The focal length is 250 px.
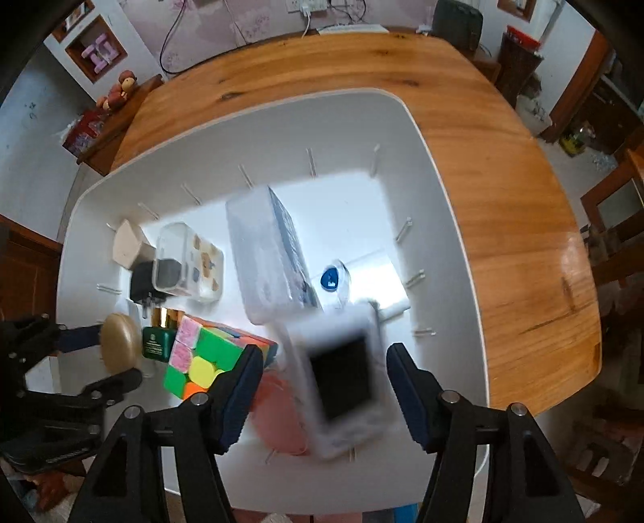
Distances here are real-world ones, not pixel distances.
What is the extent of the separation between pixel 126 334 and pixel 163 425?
0.378 ft

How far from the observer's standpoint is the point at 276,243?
0.439 feet

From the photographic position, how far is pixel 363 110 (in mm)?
138

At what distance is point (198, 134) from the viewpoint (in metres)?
0.14

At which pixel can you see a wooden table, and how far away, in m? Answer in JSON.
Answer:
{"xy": [503, 169], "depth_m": 0.194}

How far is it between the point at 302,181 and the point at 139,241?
0.17 metres

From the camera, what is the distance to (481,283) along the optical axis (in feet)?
0.57

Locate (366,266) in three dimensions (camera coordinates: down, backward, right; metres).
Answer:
(-0.012, -0.159, 0.026)

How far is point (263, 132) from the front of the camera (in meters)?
0.15

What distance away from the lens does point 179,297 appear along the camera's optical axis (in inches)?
7.63

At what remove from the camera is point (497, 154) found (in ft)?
0.65

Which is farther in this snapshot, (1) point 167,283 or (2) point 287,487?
(1) point 167,283

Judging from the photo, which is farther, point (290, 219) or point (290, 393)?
point (290, 219)

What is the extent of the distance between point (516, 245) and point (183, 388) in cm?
28.5

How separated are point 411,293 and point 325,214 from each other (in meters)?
0.09

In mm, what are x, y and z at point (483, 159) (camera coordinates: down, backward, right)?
(-131, -198, 165)

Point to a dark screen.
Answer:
[342,378]

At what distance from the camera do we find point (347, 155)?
0.600ft
